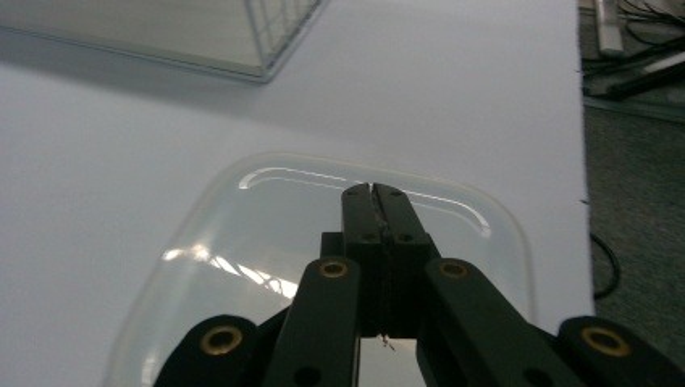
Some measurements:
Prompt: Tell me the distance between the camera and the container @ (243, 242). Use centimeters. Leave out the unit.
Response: 20.4

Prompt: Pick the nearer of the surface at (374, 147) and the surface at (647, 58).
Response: surface at (374, 147)

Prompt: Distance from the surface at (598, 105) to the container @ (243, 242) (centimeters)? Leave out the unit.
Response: 134.8

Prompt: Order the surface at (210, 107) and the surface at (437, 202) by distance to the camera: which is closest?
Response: surface at (437, 202)

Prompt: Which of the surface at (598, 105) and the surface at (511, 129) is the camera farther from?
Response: surface at (598, 105)

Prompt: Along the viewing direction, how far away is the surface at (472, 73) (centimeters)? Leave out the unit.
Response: 27.8

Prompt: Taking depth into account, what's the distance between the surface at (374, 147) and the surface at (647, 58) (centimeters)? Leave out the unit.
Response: 149.5

